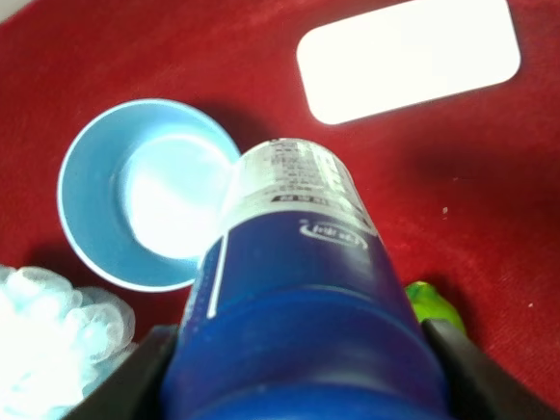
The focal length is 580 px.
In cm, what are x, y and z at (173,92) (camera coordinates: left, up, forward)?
(7.2, 7.8, 39.4)

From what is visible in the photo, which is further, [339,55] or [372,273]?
[339,55]

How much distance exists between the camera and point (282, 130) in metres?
0.389

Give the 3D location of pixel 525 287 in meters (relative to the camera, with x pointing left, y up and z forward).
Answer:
(-0.159, -0.050, 0.380)

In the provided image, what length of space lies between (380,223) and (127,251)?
0.165 meters

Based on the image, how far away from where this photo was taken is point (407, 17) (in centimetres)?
36.6

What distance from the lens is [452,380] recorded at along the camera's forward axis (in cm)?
9.5

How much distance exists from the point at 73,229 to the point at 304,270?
0.279 m

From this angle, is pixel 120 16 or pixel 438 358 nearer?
pixel 438 358

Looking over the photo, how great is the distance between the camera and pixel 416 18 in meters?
0.366

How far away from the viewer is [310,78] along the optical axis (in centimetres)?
36.8

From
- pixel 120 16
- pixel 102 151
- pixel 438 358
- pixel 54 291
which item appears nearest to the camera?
pixel 438 358

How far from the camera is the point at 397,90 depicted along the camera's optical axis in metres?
0.366

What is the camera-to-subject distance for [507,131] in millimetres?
378

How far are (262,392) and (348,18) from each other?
0.335 m

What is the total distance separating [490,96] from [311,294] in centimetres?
33.0

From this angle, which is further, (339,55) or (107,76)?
(107,76)

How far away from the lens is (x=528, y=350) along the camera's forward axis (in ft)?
1.248

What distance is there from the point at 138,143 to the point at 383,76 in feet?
0.535

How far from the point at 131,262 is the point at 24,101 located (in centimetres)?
13.7

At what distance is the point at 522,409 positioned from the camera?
0.083 metres

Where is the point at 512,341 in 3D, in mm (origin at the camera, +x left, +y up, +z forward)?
(-151, -86, 381)

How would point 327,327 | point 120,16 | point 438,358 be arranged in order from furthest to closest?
point 120,16 > point 438,358 > point 327,327
